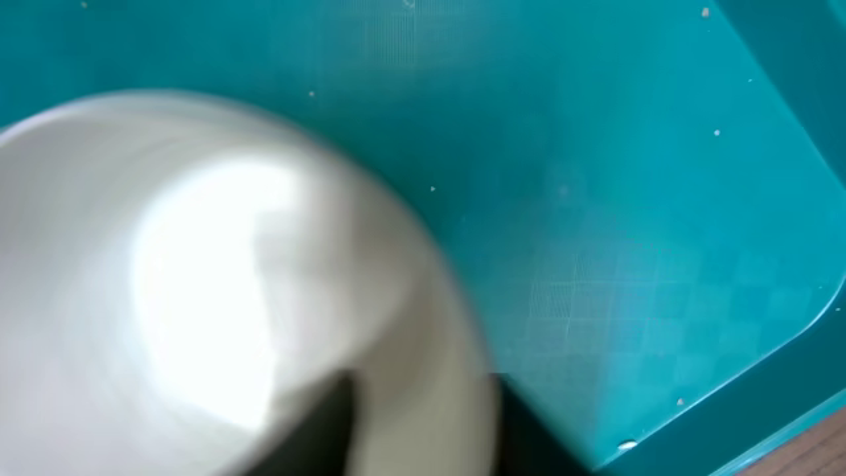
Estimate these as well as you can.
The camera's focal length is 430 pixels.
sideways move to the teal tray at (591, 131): Right 48 millimetres
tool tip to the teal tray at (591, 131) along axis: 52 millimetres
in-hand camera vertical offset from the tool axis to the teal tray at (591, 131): Up 46 millimetres
